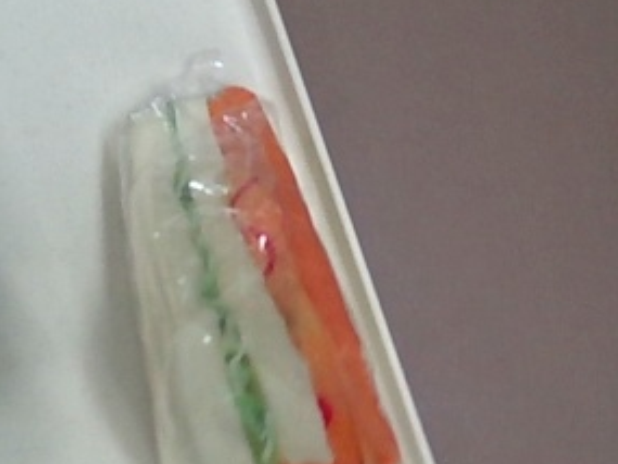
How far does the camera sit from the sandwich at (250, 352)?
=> roughly 23.5 centimeters
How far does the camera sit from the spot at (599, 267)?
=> roughly 32.0 centimeters
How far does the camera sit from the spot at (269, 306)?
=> roughly 23.9 centimeters
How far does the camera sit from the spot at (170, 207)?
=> roughly 25.1 centimeters
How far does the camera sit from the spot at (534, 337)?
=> roughly 31.2 centimeters
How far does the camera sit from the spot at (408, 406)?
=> roughly 28.8 centimeters
